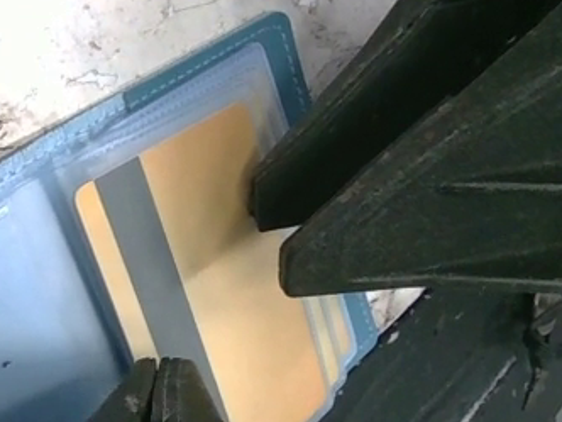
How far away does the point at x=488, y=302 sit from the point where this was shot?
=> 31.6 centimeters
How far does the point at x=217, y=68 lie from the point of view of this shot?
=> 17.5 centimeters
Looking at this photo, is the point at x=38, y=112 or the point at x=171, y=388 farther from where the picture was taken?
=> the point at x=38, y=112
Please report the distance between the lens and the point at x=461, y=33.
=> 16.5 centimeters
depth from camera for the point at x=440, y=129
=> 14.1 centimeters
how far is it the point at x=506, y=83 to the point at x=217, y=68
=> 6.7 centimeters
